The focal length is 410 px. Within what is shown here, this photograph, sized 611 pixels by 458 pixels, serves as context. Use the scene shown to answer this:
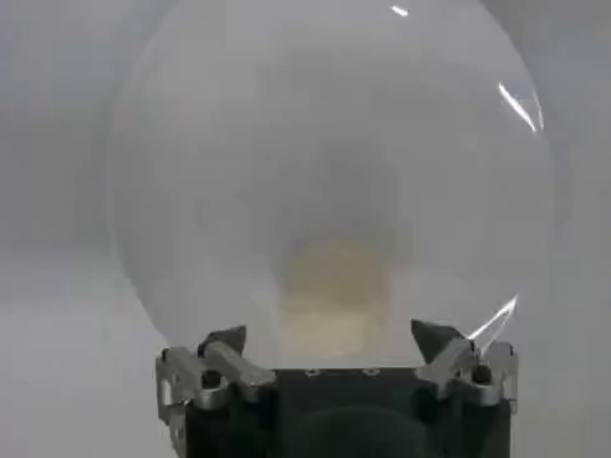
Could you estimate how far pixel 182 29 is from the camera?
247mm

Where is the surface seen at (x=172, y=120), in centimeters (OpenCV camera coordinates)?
(-8.4, -6.9, 25.8)

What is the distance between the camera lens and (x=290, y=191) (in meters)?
0.285

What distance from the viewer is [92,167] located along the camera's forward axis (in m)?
0.264

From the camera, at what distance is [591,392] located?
1.167 ft

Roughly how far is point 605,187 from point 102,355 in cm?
42.0

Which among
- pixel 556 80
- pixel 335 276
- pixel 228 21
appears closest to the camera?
pixel 228 21

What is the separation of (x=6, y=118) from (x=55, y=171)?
4.1 cm

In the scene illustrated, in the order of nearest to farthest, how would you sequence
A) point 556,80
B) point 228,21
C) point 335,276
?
point 228,21 → point 335,276 → point 556,80

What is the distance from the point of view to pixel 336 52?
28.1 cm

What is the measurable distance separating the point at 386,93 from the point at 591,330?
0.277 metres

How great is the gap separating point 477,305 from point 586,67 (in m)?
0.219

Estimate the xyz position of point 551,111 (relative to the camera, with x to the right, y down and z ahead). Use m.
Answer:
(0.202, -0.097, 0.328)

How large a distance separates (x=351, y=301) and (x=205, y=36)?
20.2cm

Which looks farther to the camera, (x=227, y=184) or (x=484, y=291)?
(x=484, y=291)

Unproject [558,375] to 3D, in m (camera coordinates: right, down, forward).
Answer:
(0.222, 0.128, 0.346)

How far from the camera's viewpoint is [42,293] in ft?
0.860

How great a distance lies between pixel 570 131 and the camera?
33.3 cm

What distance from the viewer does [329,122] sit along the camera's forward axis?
0.943 ft

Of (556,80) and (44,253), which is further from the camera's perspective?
(556,80)

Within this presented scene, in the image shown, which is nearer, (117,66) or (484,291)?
(117,66)

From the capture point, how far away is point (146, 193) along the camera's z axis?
25.6 centimetres

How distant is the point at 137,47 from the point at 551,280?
0.364m
